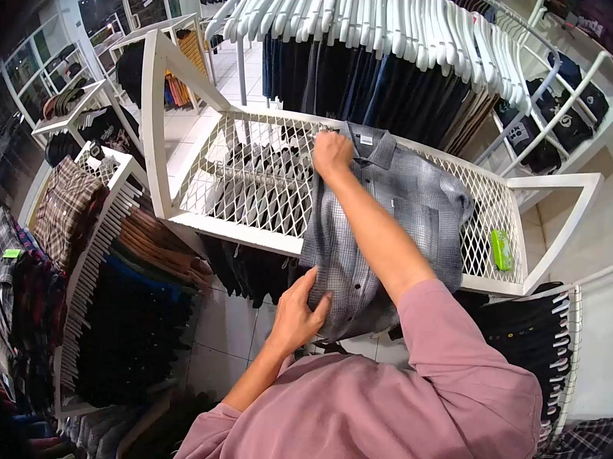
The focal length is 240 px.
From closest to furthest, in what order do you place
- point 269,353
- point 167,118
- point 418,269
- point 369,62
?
point 418,269
point 269,353
point 369,62
point 167,118

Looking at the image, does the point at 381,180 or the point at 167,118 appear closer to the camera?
the point at 381,180

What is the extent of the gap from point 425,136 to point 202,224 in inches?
58.98

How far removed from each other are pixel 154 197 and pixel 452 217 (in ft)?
2.180

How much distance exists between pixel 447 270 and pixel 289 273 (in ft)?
1.271

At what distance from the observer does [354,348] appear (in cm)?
138.6

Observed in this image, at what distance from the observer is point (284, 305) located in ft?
1.211

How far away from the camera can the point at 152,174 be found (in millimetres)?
401

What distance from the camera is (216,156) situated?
0.540 meters

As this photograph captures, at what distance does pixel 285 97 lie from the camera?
4.442 ft

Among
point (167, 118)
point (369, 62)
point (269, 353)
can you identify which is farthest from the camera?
point (167, 118)

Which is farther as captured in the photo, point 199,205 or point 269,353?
point 199,205

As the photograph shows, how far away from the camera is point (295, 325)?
34.9cm

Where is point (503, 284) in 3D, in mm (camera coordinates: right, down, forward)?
(502, 145, 437)

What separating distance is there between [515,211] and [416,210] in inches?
16.75

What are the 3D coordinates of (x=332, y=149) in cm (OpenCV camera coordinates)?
(4.9, -15.5, 43.8)

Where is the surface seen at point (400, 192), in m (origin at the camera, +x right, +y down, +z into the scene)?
(0.212, -0.084, 0.500)

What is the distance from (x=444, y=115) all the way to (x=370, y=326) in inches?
53.91

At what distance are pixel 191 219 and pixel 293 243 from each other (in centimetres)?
23.0

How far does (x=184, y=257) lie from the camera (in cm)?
89.5

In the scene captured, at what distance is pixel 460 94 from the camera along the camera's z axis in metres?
1.013

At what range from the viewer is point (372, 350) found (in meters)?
1.340

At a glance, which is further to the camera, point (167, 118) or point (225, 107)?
point (167, 118)
